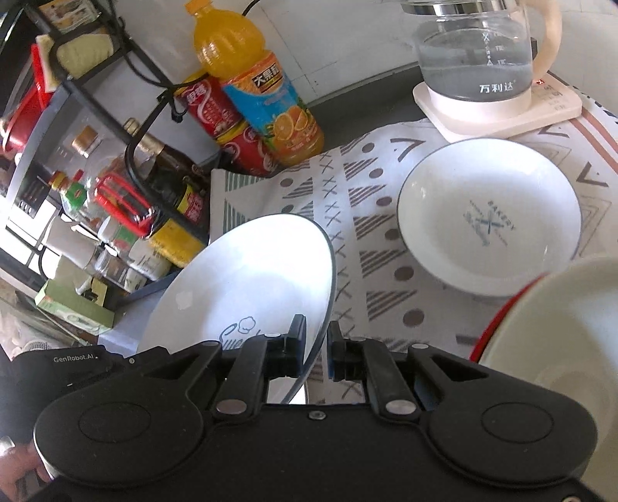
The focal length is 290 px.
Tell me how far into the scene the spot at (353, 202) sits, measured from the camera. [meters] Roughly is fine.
0.32

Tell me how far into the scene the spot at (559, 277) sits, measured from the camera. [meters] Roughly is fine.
0.10

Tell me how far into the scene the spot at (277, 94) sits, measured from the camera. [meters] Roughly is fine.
0.31

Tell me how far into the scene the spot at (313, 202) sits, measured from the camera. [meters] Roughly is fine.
0.35

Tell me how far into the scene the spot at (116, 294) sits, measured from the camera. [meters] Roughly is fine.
0.47

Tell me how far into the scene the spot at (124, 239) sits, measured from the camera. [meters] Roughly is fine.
0.36

